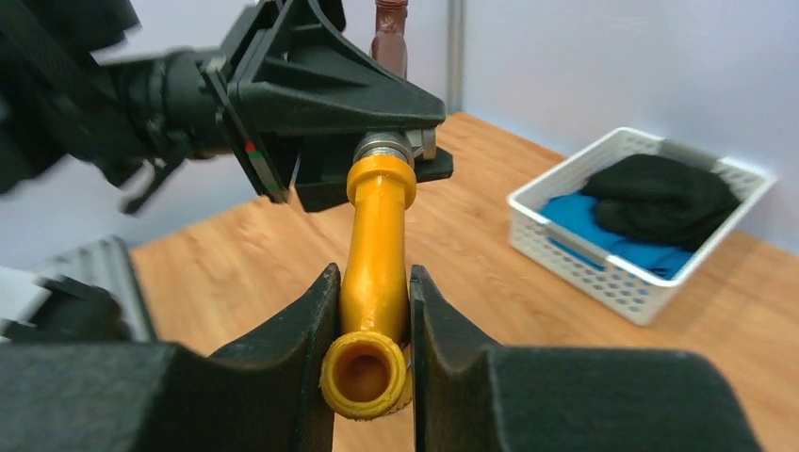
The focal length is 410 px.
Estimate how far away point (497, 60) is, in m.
0.805
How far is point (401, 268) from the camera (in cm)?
12.9
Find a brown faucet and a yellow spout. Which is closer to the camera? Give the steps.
Brown faucet: pixel (388, 32), depth: about 23.3 cm
Yellow spout: pixel (378, 244), depth: about 13.0 cm
Depths: 13.0 < 23.3
Closer to the camera: yellow spout
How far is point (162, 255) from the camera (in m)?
0.609
